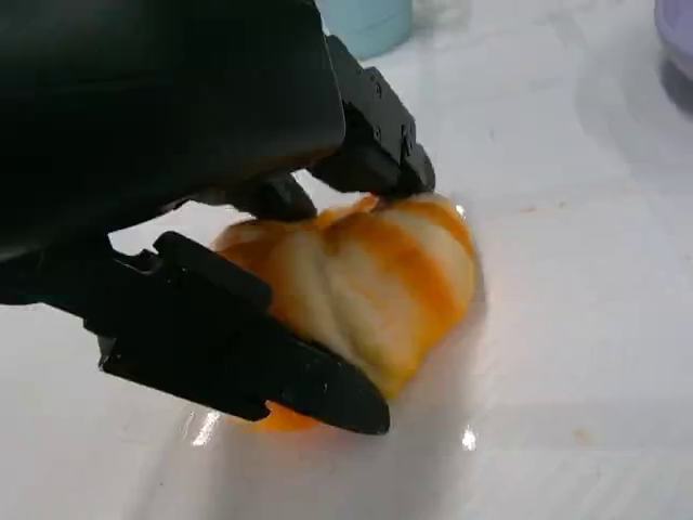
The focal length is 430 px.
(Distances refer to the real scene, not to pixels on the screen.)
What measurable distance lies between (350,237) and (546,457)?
0.086m

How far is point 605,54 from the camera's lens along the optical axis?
240 millimetres

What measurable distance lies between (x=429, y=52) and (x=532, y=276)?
0.228m

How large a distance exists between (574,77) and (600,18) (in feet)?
0.232

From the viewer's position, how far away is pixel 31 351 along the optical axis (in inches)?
9.13

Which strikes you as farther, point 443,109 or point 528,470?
point 443,109

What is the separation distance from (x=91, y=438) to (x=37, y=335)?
0.326 ft

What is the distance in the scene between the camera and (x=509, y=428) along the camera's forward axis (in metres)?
0.127

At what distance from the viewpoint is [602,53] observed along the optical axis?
242mm

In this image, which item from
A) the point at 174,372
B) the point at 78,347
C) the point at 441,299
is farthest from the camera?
the point at 78,347

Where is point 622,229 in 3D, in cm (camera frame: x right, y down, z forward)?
(10.2, -1.2, 16.0)

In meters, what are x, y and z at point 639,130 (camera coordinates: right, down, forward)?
(0.130, -0.060, 0.191)

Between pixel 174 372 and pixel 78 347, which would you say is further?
pixel 78 347

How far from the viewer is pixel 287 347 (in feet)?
0.333

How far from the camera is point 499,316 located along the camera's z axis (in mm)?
153

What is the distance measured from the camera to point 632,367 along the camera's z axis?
12.7cm

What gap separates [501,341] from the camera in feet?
0.480

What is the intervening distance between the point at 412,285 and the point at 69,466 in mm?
159

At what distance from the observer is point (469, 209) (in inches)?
7.61

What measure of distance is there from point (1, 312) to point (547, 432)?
12.76 inches

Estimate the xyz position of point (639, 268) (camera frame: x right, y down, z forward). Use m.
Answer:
(0.100, 0.002, 0.147)

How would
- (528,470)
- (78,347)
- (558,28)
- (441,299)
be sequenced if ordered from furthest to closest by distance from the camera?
(558,28), (78,347), (441,299), (528,470)

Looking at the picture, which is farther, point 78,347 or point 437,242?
point 78,347
